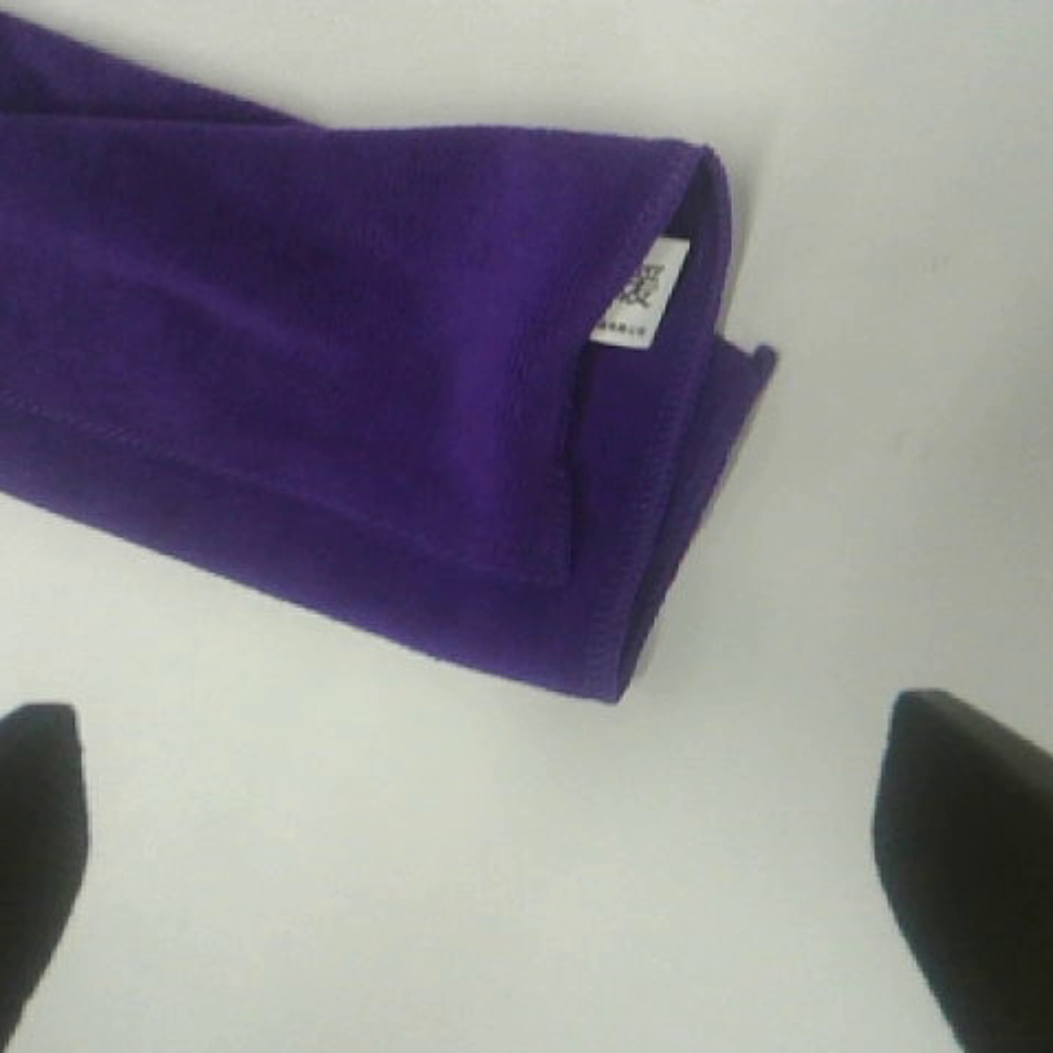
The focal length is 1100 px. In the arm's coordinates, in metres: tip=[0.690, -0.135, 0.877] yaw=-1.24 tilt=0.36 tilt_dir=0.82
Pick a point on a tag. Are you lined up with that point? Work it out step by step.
Tag: pixel (631, 324)
Going straight down, the gripper lands at: (561, 611)
Error right in the image: about 0.014 m
Error up in the image: about 0.061 m
Image right, in the arm's axes = (cos(yaw), sin(yaw)) = (cos(-1.24), sin(-1.24)) = (0.325, -0.946)
Image up, in the arm's axes = (-sin(yaw), cos(yaw)) = (0.946, 0.325)
Move = error right * image right + error up * image up = 0.014 * (0.325, -0.946) + 0.061 * (0.946, 0.325) = (0.062, 0.007) m
Goal = tip + move = (0.690, -0.135) + (0.062, 0.007) = (0.752, -0.128) m
Distance to move = sqrt(0.062^2 + 0.007^2) = 0.062 m
Lined up (within 0.02 m)? 0.062 >= 0.02, so no
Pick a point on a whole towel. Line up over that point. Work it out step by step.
Whole towel: pixel (283, 351)
Going straight down, the gripper lands at: (561, 611)
Error right in the image: about -0.060 m
Error up in the image: about 0.057 m
Image right, in the arm's axes = (cos(yaw), sin(yaw)) = (cos(-1.24), sin(-1.24)) = (0.325, -0.946)
Image up, in the arm's axes = (-sin(yaw), cos(yaw)) = (0.946, 0.325)
Move = error right * image right + error up * image up = -0.060 * (0.325, -0.946) + 0.057 * (0.946, 0.325) = (0.034, 0.075) m
Goal = tip + move = (0.690, -0.135) + (0.034, 0.075) = (0.724, -0.060) m
Distance to move = sqrt(0.034^2 + 0.075^2) = 0.082 m
Lined up to begin with (within 0.02 m)? 0.082 >= 0.02, so no
